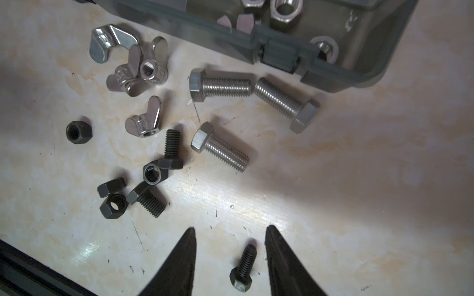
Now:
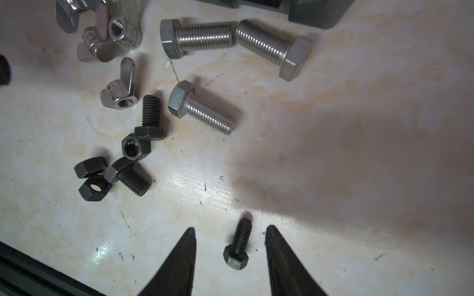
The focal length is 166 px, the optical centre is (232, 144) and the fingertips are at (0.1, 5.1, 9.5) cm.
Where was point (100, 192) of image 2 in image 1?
[118, 211]
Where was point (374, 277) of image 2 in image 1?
out of view
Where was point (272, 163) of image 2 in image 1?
[278, 198]
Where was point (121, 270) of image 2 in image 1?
[130, 282]
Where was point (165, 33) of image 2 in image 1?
[194, 83]
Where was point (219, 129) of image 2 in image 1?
[234, 166]
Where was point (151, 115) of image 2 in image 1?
[173, 148]
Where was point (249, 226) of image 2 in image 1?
[254, 253]
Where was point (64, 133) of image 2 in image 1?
[85, 151]
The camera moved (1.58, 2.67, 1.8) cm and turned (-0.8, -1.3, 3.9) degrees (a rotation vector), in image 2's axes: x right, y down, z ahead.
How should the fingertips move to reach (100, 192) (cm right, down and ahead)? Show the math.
In image 1: (118, 211)
Lens distortion: small
Corrected for the turn = (118, 211) rotated by (0.8, 1.3, -3.9) degrees = (129, 215)
Shift in x = 129 - 100 = 29 px
Pixels from centre = 129 - 232 = -103 px
Depth = (focal length * move right - pixels from centre * move ahead) / shift = (166 * 1.58 - (-103) * 1.8) / 29 = (262.28 - (-185.4)) / 29 = 447.68 / 29 = 15.4 cm
Right of the camera ~ -12.2 cm
Down from the camera ~ 4.2 cm
From the fingertips = (right, down, depth) - fingertips = (-12.2, 4.2, 15.4) - (0.1, 5.1, 9.5) = (-12.3, -0.9, 5.9) cm
Would closing now pinch that exact spot? no
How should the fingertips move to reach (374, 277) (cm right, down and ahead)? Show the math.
In image 1: out of view, so can't triangulate
Depth by eye ~ 12.4 cm
Right of the camera ~ 10.6 cm
Down from the camera ~ 9.3 cm
From the fingertips = (right, down, depth) - fingertips = (10.6, 9.3, 12.4) - (0.1, 5.1, 9.5) = (10.5, 4.2, 2.9) cm
Would closing now pinch that exact spot? no
